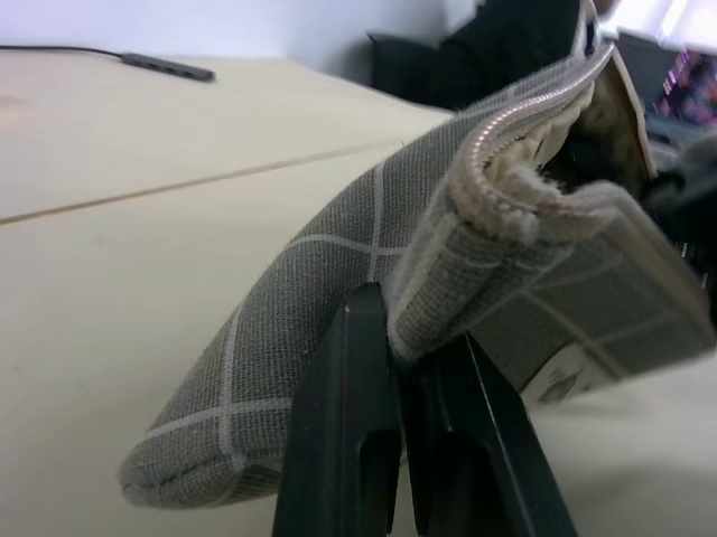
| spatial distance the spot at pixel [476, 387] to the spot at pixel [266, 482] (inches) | 1.8 |
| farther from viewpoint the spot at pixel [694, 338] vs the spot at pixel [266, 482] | spot at pixel [694, 338] |
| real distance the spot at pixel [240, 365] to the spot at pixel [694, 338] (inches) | 4.7 |
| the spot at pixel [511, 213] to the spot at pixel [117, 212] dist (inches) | 10.5 |
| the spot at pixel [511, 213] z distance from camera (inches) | 2.2 |
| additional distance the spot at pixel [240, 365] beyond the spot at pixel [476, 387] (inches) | 1.0 |
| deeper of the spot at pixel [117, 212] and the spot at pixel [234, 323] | spot at pixel [117, 212] |
